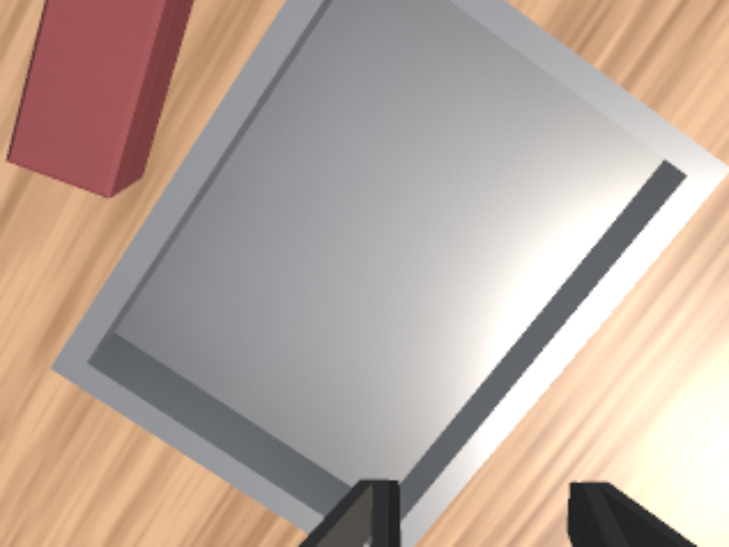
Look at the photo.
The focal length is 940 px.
range the block at <102, 58> to the tray at <382, 237>: 3.2 in
camera-to-tray at <382, 237> distance: 9.5 in
point <180, 58> camera range: 9.2 in
distant one of point <97, 44>, point <700, 368>: point <700, 368>
point <711, 515> distance to camera: 10.3 in
distance camera to the block at <102, 58>: 8.2 in
3D dist point <700, 368> to point <44, 102>: 7.0 in
point <530, 111> / point <180, 58> distance: 3.4 in
